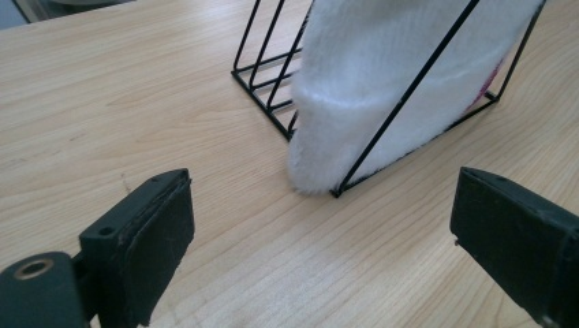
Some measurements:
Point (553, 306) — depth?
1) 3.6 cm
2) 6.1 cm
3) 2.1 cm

2

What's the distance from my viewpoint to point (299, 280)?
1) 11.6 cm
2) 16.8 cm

2

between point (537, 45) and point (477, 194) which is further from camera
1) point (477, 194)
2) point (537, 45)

2

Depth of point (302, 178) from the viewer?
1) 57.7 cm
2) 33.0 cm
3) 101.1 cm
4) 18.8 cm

4

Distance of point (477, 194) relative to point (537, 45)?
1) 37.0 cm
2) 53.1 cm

1

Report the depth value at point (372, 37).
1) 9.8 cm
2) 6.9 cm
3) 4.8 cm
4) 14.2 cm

4

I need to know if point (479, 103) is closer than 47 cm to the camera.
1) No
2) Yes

2

